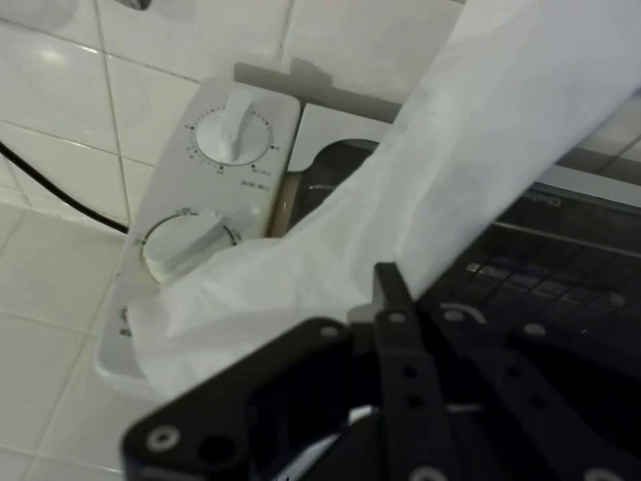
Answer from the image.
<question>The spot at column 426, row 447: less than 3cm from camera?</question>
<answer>No</answer>
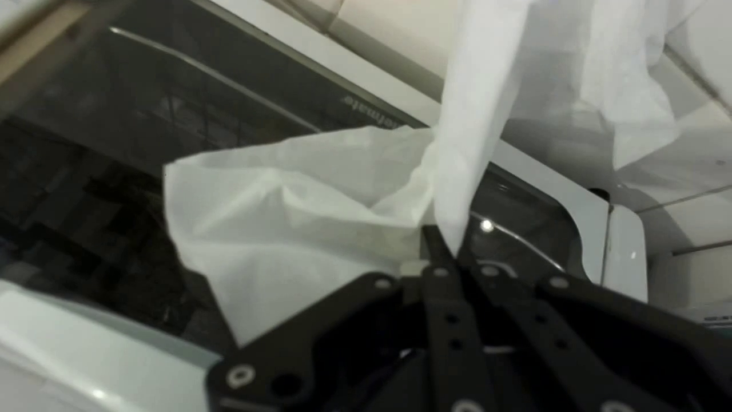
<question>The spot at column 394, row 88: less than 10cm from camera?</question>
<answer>No</answer>
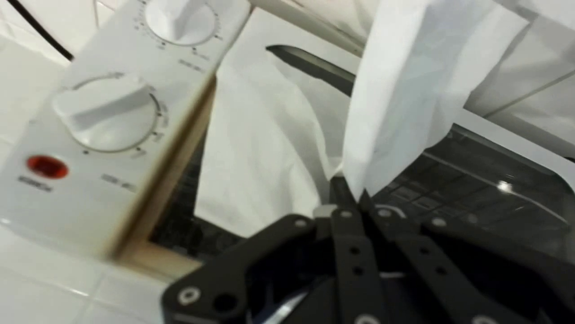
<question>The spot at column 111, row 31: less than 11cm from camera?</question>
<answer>No</answer>
